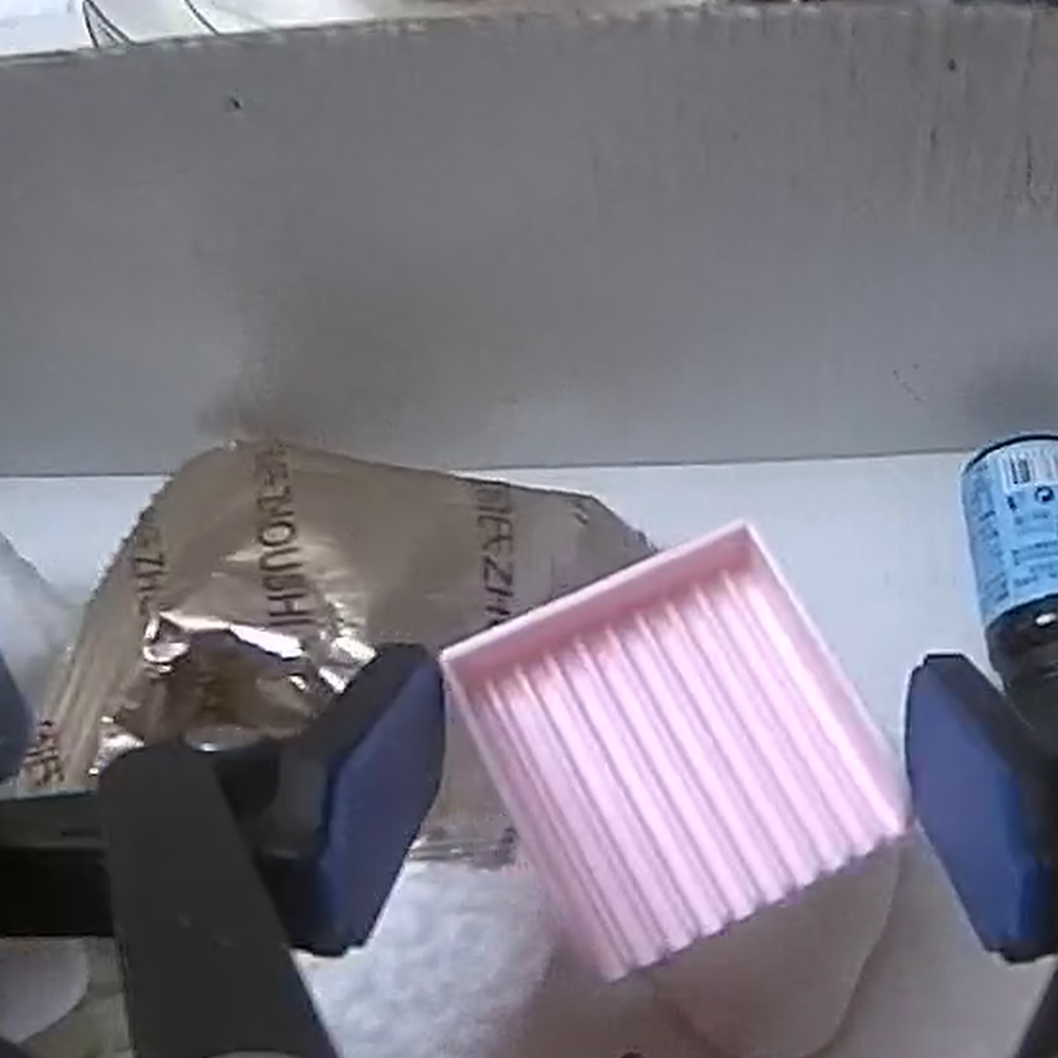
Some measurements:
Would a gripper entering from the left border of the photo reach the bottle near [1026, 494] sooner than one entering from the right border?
no

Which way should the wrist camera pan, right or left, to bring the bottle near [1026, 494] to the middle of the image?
right

